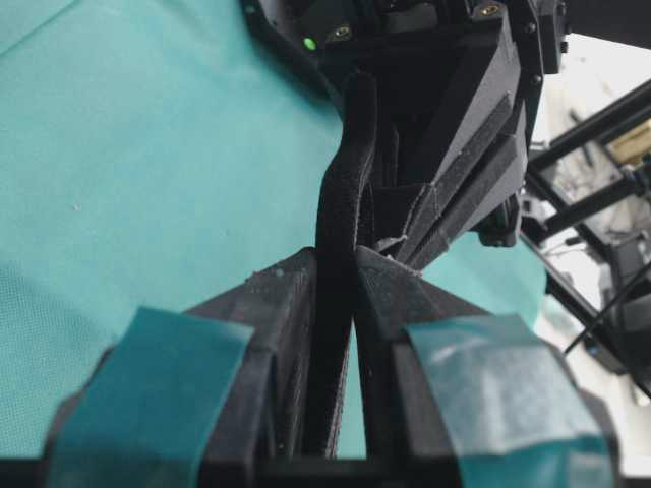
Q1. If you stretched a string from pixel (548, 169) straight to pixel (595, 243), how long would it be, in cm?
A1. 11.8cm.

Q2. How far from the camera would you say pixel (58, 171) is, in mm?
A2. 299mm.

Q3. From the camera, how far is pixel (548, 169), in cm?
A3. 74.6cm.

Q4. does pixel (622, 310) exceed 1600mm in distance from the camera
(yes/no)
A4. No.

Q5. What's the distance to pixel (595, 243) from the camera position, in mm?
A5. 784mm.

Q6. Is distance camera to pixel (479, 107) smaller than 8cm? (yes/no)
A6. No.

